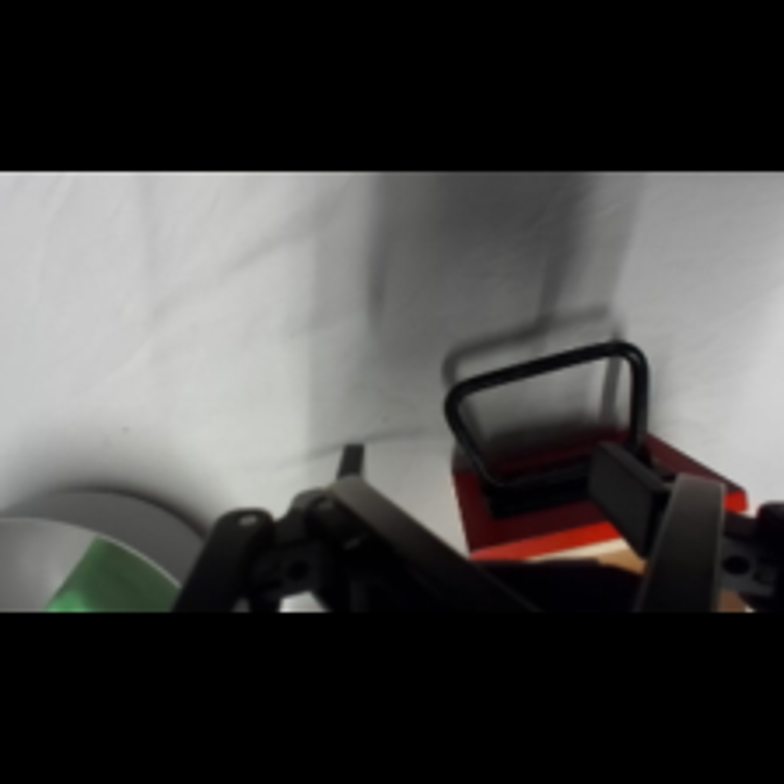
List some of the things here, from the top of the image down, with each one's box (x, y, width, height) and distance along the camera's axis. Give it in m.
1. black metal handle: [444, 343, 207, 147]; 0.216 m
2. red box: [452, 438, 297, 122]; 0.201 m

